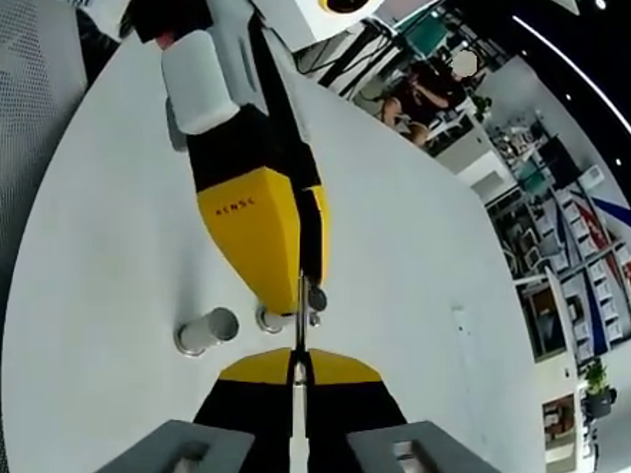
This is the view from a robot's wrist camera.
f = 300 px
Point column 406, row 136 has a depth from the camera of 2.0 m.
Point column 493, row 157 lies at a distance from point column 330, row 12 of about 3.7 m.
The camera is separated from point column 330, row 12 by 0.1 m.
The real-world distance between point column 160, row 325 and point column 507, row 243 is approximately 5.2 m.
The camera is separated from point column 423, row 89 by 1.9 m.
From the viewpoint of this photo, point column 493, row 157 is 3.0 m away.
Checking point column 507, row 243 against point column 160, row 325, the one with less depth is point column 160, row 325.
